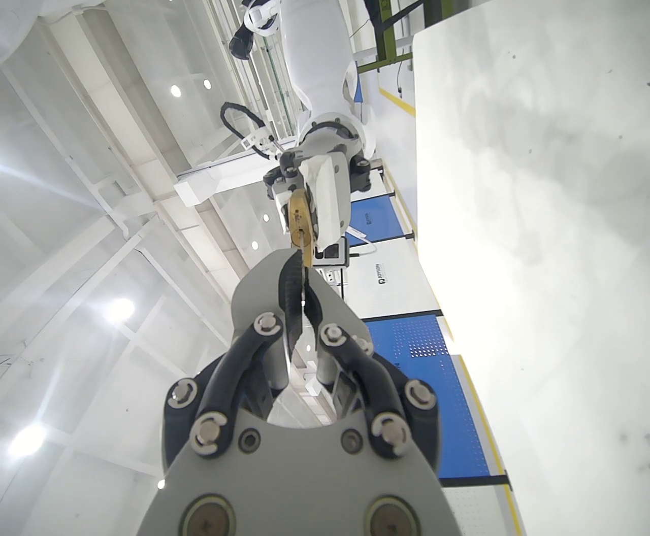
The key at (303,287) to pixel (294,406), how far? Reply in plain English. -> The 3D distance between the key at (303,287) and pixel (294,406) comes to 5.79 m.
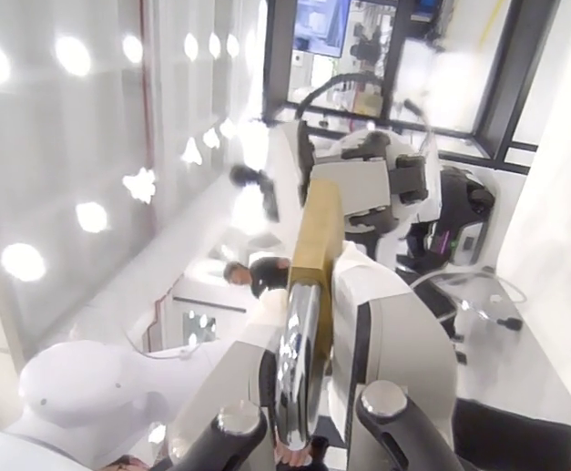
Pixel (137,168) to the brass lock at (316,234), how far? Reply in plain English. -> The 3D distance between pixel (137,168) and the brass lock at (316,234) comes to 5.78 m.
